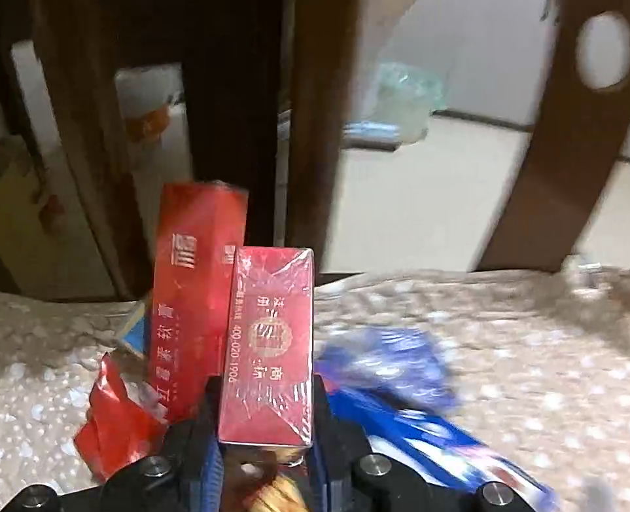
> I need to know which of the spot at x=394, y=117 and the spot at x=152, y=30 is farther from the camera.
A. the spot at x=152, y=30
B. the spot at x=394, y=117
B. the spot at x=394, y=117
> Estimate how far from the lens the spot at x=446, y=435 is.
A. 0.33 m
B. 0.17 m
B. 0.17 m
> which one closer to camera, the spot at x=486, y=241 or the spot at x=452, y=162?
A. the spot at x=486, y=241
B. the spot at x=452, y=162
A. the spot at x=486, y=241
